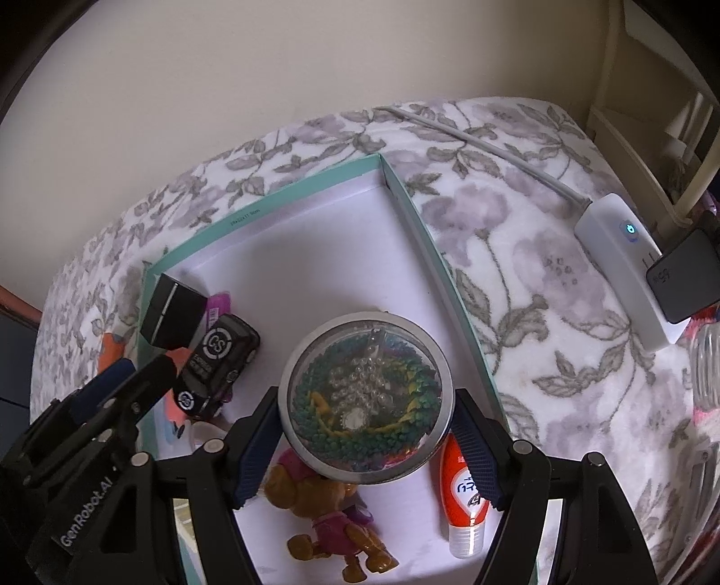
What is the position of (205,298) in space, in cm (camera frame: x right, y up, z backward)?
(-12.3, 1.4, -18.8)

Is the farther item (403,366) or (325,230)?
(325,230)

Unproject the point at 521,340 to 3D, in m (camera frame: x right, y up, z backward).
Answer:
(0.092, -0.014, -0.145)

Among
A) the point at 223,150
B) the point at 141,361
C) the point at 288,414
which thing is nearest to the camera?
the point at 288,414

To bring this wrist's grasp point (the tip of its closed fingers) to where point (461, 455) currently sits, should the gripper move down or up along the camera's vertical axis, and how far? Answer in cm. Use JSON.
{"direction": "down", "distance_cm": 2.8}

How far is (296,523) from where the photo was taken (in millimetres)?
131

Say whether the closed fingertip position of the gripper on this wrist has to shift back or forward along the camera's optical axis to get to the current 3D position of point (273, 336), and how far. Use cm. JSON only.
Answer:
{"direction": "forward", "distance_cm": 4.5}

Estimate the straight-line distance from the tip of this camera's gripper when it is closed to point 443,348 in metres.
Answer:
0.05

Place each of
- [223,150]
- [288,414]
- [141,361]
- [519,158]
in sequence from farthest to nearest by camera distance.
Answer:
[223,150]
[519,158]
[141,361]
[288,414]

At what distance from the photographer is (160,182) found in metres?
0.30

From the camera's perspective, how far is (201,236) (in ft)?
0.63

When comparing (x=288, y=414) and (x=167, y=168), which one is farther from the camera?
(x=167, y=168)

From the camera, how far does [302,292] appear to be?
0.18 m

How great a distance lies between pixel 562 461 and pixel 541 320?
102 mm

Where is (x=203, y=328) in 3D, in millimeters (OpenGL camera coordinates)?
(-126, -9, -190)

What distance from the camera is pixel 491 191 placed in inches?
7.12

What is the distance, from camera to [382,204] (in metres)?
0.19

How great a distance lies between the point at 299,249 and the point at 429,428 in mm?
153

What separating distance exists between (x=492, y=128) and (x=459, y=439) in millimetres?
276

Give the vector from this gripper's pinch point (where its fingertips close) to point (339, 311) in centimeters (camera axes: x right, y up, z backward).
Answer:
(-1.7, 4.0, -4.2)

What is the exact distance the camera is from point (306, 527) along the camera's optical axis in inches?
5.10

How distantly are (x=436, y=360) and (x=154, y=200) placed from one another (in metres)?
0.44

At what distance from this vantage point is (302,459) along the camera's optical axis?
9.4cm

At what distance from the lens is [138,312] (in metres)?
0.22

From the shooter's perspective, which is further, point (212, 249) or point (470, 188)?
point (212, 249)

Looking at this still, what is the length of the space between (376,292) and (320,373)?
76mm

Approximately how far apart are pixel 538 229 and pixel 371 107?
0.23 m
